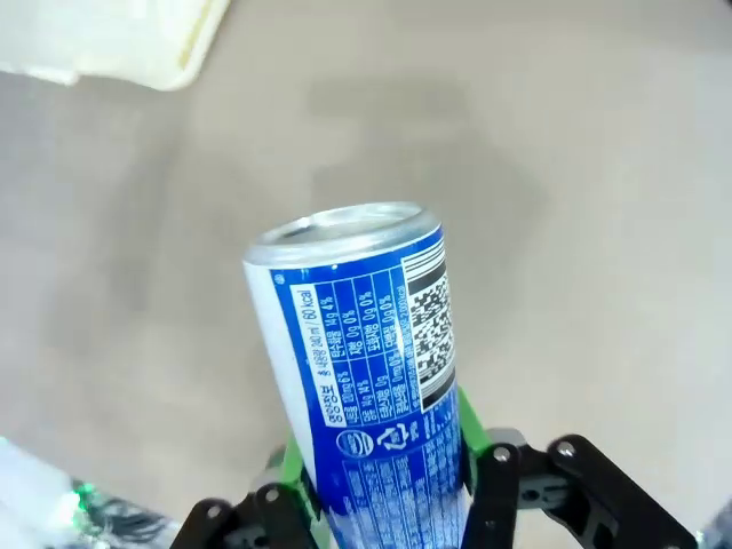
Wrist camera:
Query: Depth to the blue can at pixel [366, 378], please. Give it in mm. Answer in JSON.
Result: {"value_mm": 90}
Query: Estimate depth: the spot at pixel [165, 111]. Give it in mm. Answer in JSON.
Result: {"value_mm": 186}
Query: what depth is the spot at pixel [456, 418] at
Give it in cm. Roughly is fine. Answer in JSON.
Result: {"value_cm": 11}
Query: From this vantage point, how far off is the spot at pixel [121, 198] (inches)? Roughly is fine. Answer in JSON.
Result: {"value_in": 8}
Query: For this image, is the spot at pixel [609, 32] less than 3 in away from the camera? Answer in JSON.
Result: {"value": false}
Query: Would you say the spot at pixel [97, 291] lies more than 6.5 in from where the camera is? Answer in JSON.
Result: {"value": true}
